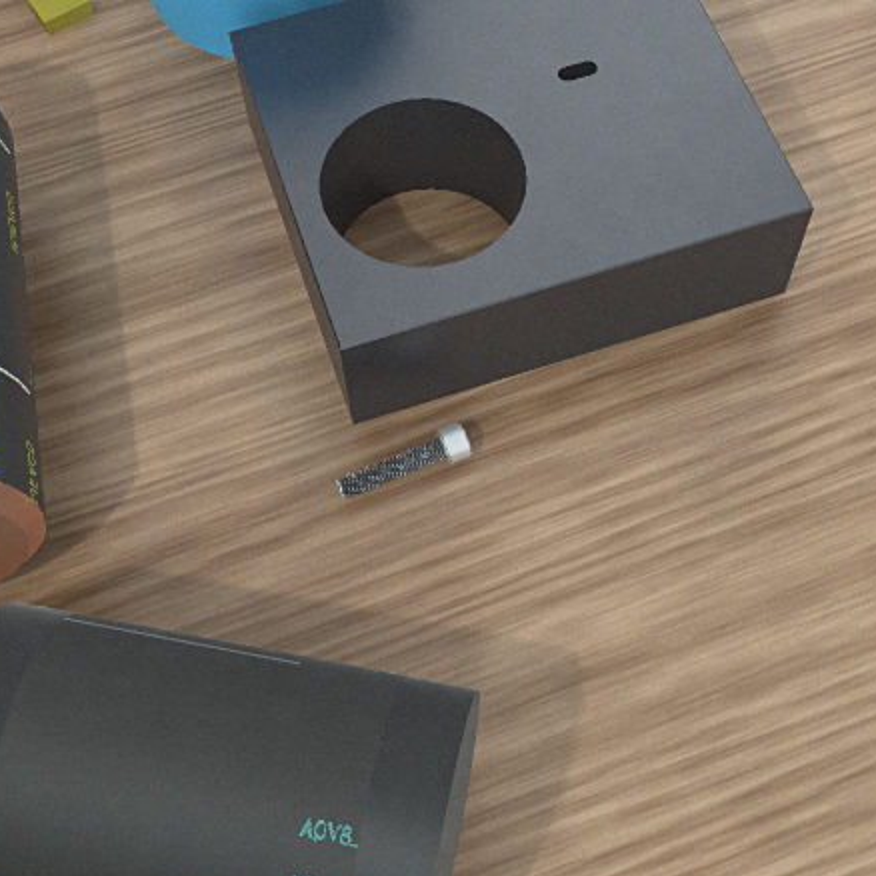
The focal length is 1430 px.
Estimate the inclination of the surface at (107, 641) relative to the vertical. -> Approximately 47°
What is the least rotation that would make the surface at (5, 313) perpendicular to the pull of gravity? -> Approximately 72°
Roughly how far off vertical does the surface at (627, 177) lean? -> Approximately 90°
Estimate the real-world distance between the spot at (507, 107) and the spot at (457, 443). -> Approximately 9cm
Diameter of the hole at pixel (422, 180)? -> Approximately 5cm
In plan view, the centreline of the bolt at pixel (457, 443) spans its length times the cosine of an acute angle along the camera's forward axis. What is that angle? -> Approximately 69°
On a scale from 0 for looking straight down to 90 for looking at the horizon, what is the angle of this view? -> Approximately 27°
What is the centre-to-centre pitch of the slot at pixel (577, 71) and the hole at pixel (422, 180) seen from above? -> Approximately 5cm
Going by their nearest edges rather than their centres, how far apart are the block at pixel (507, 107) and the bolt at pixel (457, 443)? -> Approximately 1cm
